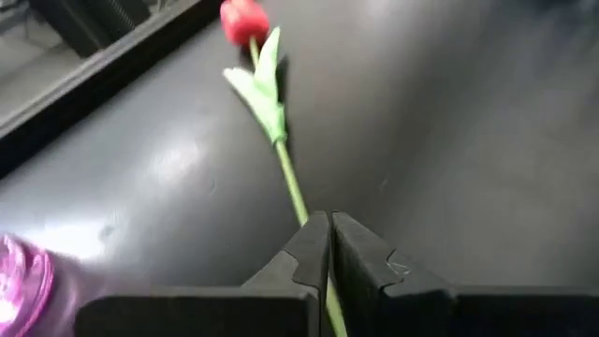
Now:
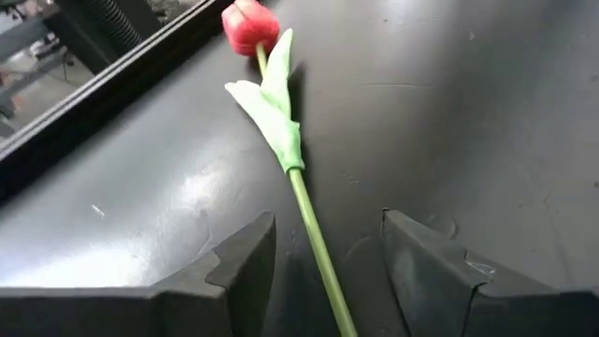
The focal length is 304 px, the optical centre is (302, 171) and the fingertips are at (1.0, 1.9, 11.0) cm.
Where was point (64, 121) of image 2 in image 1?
[65, 99]
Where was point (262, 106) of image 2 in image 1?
[255, 93]
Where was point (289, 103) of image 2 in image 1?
[276, 90]
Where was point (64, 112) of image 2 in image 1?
[65, 93]
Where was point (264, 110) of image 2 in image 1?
[257, 96]
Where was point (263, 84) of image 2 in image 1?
[256, 75]
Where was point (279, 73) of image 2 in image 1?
[269, 66]
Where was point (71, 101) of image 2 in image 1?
[70, 82]
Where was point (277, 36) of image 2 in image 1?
[267, 32]
